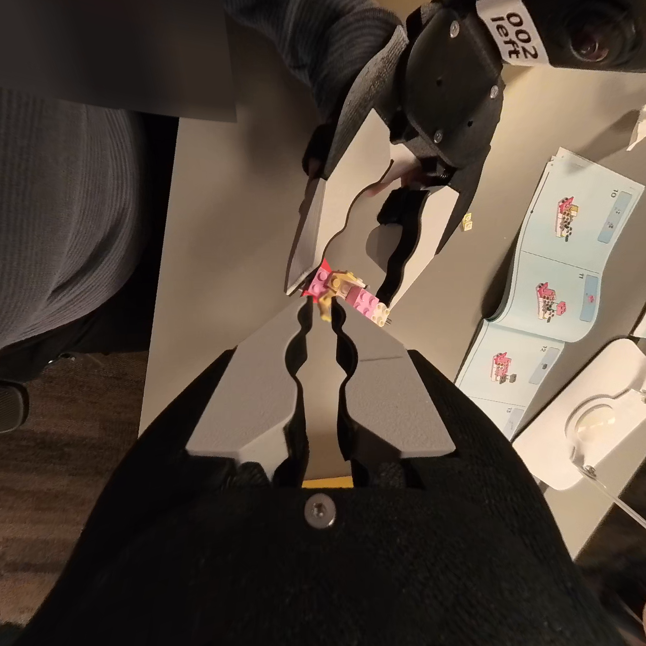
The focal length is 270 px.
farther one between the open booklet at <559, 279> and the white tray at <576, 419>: The white tray.
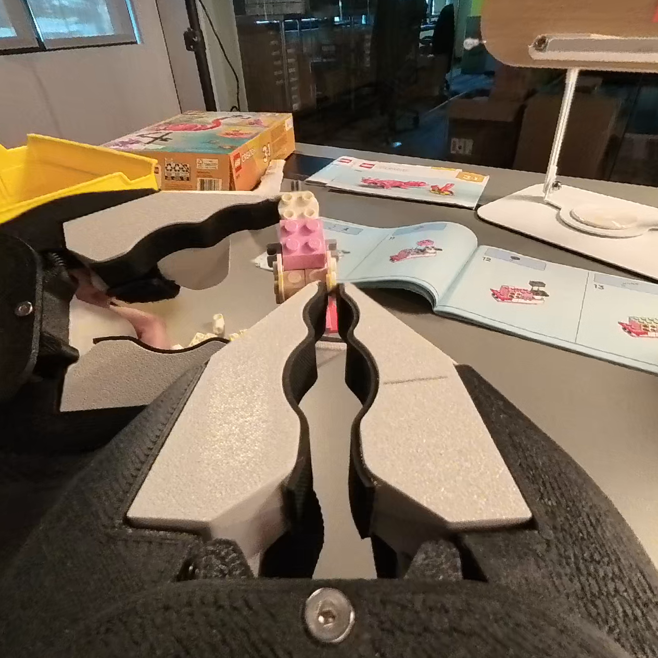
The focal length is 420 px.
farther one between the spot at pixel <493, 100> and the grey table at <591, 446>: The spot at pixel <493, 100>.
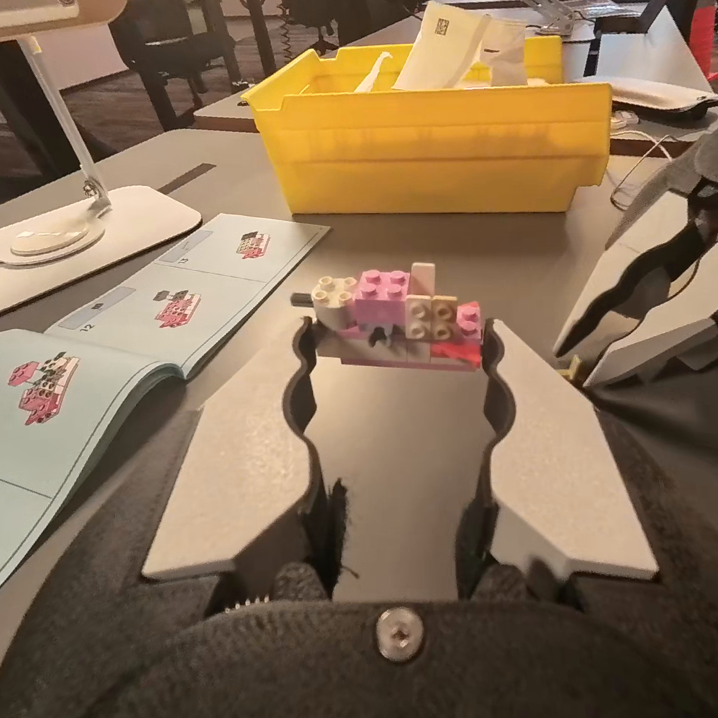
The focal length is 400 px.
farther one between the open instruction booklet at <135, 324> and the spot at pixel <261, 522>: The open instruction booklet at <135, 324>.
